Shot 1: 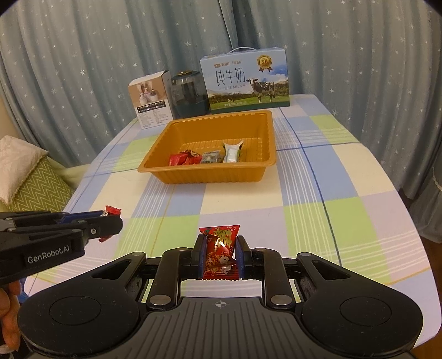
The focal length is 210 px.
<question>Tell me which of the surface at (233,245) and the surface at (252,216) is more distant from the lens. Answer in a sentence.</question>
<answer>That's the surface at (252,216).</answer>
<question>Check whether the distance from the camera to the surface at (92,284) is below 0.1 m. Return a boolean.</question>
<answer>true</answer>
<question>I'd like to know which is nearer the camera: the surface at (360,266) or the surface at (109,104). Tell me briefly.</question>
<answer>The surface at (360,266), I think.</answer>
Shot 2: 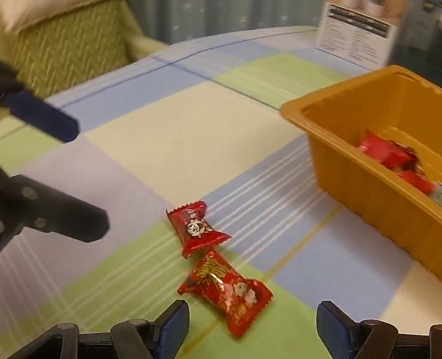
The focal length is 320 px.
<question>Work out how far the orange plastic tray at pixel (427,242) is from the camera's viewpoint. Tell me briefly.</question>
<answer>Somewhere near 0.174 m.</answer>
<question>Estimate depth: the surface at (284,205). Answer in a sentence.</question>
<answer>The surface at (284,205) sits about 0.232 m away.</answer>
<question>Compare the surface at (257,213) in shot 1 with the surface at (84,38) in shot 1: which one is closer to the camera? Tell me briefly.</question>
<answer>The surface at (257,213) in shot 1, I think.</answer>
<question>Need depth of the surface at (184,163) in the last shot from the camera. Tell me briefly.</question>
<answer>0.264 m, roughly.</answer>
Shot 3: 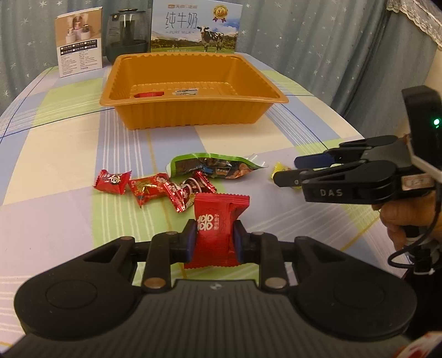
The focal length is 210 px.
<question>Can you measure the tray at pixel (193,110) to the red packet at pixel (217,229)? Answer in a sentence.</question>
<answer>It comes to 0.190 m.</answer>
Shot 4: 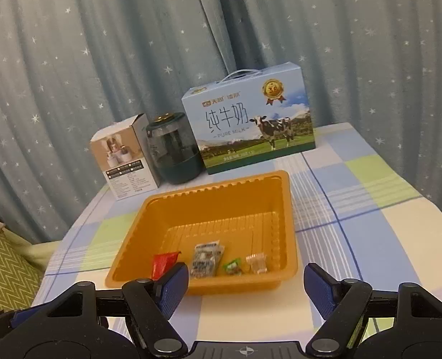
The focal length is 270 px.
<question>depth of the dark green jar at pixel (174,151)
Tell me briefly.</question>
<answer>Depth: 0.645 m.</answer>
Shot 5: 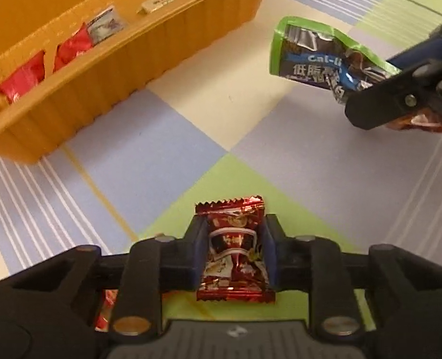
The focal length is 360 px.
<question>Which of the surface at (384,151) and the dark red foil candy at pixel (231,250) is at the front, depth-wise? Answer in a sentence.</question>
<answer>The dark red foil candy at pixel (231,250) is closer to the camera.</answer>
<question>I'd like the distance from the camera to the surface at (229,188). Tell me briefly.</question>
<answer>0.193 m.</answer>
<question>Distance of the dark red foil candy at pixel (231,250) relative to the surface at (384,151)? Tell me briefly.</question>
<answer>0.106 m or so.</answer>
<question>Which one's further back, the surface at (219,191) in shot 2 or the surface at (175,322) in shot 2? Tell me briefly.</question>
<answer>Looks like the surface at (219,191) in shot 2.</answer>
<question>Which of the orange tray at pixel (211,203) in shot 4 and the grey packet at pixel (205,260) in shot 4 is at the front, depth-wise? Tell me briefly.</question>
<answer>The grey packet, by the look of it.</answer>
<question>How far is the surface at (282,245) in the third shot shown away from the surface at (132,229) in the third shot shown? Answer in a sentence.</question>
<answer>It comes to 0.145 m.</answer>
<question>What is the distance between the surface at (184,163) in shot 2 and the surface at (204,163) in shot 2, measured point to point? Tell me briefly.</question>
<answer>About 0.016 m apart.</answer>
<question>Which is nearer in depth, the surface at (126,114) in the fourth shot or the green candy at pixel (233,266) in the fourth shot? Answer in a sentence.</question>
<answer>The nearer one is the green candy at pixel (233,266) in the fourth shot.</answer>
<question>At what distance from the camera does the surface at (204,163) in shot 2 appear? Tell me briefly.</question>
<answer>0.264 m from the camera.</answer>
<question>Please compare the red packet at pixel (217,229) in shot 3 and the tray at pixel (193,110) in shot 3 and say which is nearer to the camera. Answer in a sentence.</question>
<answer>The red packet is closer.</answer>
